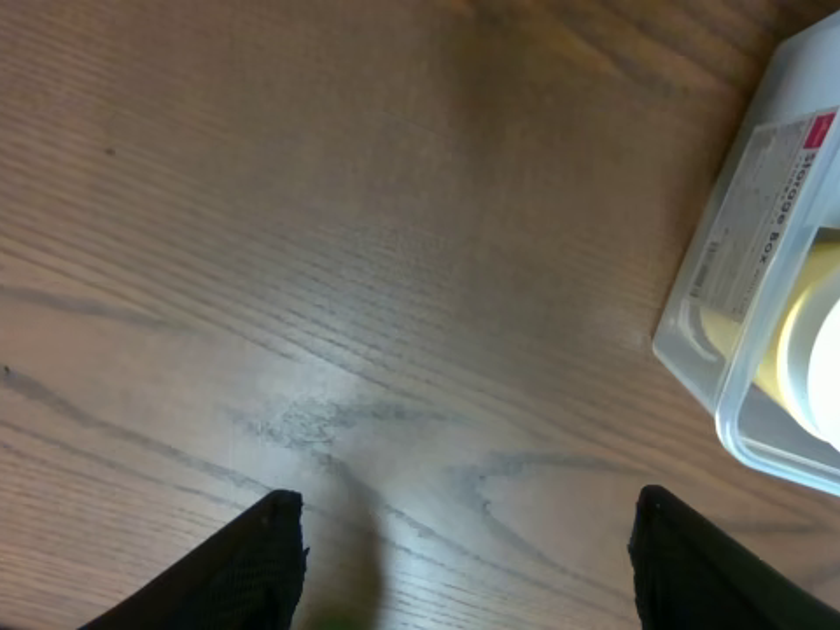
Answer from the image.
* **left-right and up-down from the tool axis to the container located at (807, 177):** 120mm to the right, then 30mm up
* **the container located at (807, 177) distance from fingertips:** 174mm
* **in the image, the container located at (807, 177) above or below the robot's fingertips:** above
